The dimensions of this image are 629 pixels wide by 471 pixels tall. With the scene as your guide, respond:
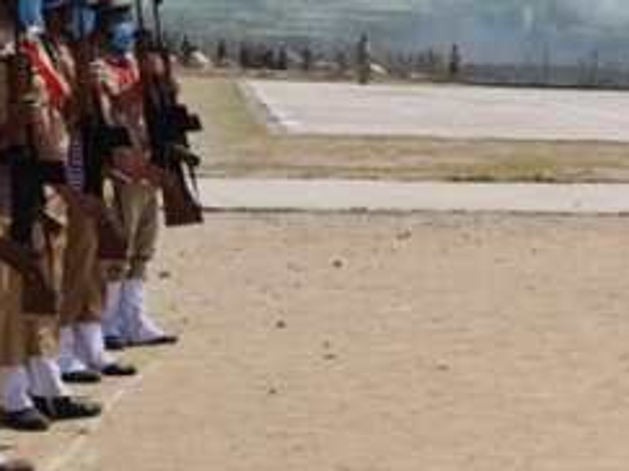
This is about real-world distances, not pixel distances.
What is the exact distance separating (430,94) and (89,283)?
3476 cm

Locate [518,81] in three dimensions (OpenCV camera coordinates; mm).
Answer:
(8299, -6274, 63547)

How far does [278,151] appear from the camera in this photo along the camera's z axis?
22900 mm

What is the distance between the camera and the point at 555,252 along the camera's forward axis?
13.6 meters

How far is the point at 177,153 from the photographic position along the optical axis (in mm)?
9839

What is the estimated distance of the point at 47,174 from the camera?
713 centimetres

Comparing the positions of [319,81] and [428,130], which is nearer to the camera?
[428,130]

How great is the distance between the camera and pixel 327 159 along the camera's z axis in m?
21.9

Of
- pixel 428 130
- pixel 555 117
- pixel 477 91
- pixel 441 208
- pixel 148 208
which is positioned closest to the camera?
pixel 148 208

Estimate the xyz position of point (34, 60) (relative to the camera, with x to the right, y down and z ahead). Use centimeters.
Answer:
(-132, -84, 770)

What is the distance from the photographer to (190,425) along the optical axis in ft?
26.0

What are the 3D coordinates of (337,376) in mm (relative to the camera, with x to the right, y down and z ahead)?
(136, 800, 9011)

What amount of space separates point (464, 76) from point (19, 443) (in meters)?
55.8

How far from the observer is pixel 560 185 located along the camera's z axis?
18769 mm

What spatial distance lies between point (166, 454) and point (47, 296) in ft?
3.47

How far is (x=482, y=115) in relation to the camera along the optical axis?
3334cm

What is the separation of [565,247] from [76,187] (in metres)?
6.56

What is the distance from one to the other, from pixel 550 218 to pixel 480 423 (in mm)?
7953

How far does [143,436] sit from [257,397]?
970 millimetres

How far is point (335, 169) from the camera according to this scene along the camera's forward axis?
67.1 ft

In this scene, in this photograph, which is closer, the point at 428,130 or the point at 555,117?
the point at 428,130

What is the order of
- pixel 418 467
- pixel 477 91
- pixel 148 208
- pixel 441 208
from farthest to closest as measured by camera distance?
pixel 477 91, pixel 441 208, pixel 148 208, pixel 418 467

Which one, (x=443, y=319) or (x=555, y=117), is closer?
(x=443, y=319)
